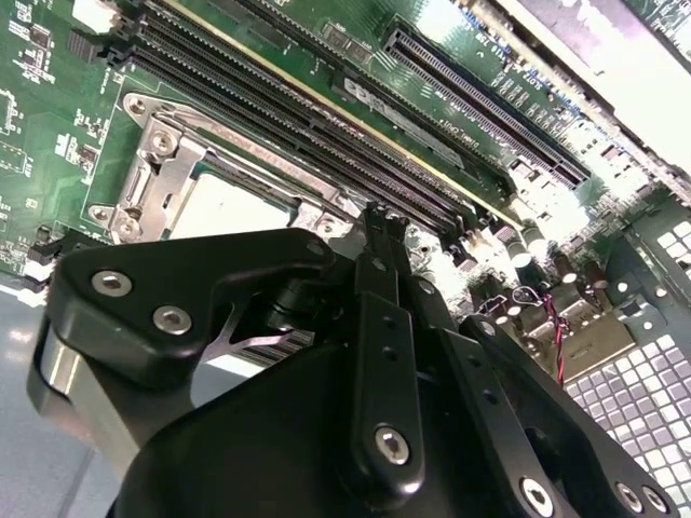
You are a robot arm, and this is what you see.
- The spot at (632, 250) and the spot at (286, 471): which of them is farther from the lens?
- The spot at (632, 250).
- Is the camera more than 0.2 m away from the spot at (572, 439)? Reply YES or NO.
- NO.
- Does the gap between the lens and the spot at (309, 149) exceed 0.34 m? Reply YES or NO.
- NO.
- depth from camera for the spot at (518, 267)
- 0.196 m.
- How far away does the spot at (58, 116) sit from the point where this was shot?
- 0.151 m.
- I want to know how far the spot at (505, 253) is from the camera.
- 0.192 m.
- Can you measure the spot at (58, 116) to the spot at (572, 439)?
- 0.185 m.
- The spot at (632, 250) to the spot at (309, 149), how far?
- 0.145 m.
